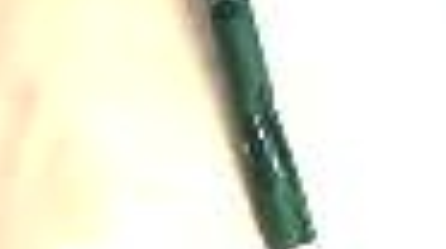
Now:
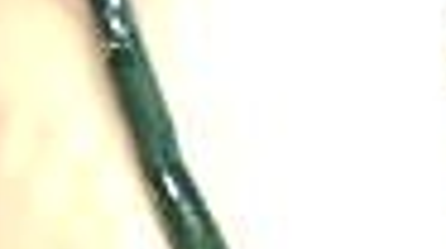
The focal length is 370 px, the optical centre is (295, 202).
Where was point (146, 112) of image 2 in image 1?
[247, 64]
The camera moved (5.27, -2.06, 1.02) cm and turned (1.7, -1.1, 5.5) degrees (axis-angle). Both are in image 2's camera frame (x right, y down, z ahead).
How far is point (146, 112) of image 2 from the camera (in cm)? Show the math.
Match in image 1: (247, 64)
Lens distortion: too large to triangulate
Depth ≈ 20.8 cm
